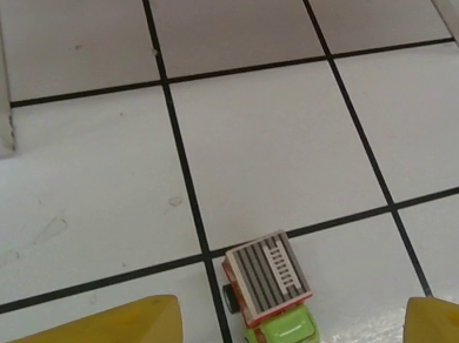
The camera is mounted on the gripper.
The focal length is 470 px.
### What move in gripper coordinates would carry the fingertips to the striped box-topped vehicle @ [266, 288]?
0.009 m to the left, 0.057 m down and 0.069 m forward

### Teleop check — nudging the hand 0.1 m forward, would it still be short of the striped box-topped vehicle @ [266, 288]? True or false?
False

